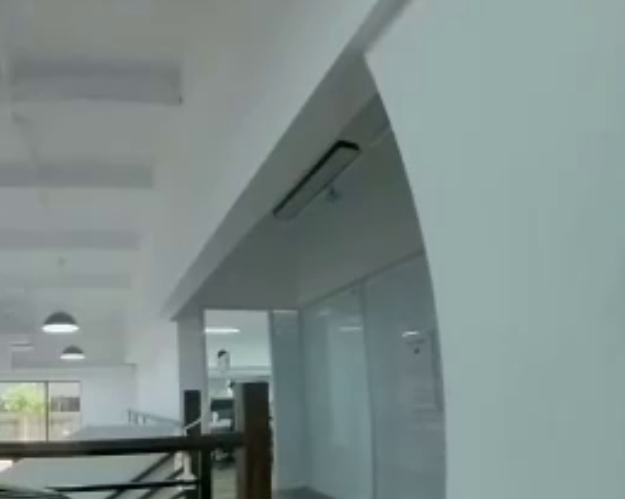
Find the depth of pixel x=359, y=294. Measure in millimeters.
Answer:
approximately 4108 millimeters
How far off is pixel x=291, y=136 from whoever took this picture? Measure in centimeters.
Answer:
approximately 148.1 centimeters
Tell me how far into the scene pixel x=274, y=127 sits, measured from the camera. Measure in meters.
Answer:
approximately 1.516 meters
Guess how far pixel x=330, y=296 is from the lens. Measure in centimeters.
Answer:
approximately 452.5 centimeters
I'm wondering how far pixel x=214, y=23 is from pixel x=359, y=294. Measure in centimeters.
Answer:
approximately 285.2 centimeters
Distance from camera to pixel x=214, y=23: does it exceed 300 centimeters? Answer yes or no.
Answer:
no
